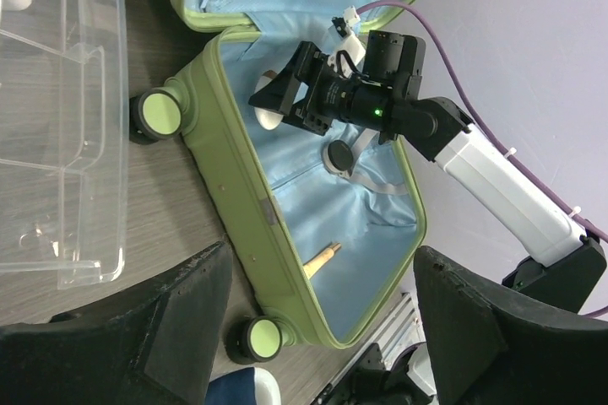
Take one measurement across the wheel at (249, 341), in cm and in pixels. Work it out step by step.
Real size ≈ 7.2 cm
Edge pixels: (225, 347), (281, 335)
Apparent size = √((281 - 225)² + (347 - 335)²) = 57 px
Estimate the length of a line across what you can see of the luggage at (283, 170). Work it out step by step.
Real size ≈ 41.0 cm
Edge pixels: (225, 31), (355, 342)
Apparent size = √((355 - 225)² + (342 - 31)²) = 337 px
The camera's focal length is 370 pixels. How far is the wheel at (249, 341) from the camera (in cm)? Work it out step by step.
Depth = focal length · real size / apparent size = 370 · 7.2 / 57 = 46.7 cm
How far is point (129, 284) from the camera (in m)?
0.382
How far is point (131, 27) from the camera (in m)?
0.442
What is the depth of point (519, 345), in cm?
6.6
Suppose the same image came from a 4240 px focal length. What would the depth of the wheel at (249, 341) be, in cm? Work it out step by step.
Depth = focal length · real size / apparent size = 4240 · 7.2 / 57 = 535.6 cm
